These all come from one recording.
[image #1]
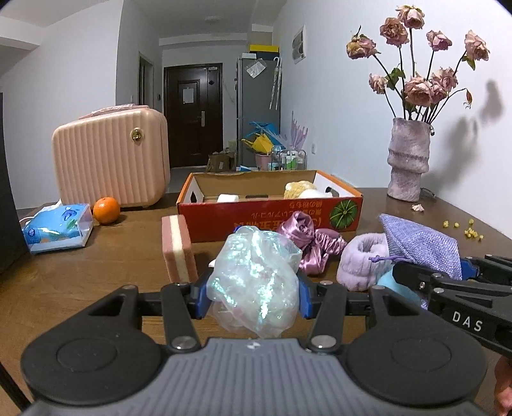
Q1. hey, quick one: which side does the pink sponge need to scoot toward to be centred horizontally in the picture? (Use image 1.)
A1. right

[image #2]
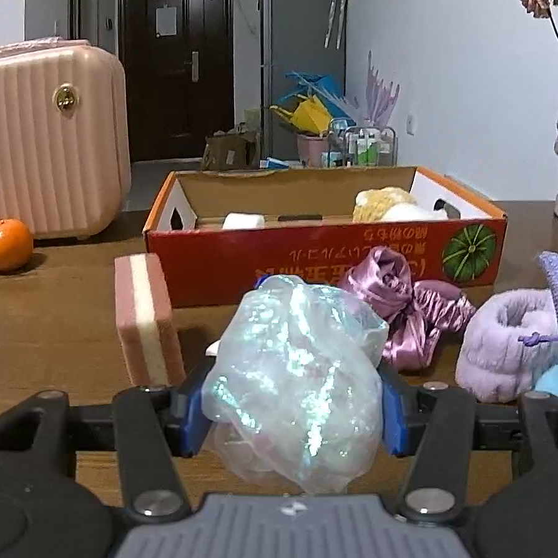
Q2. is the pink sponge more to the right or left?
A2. left

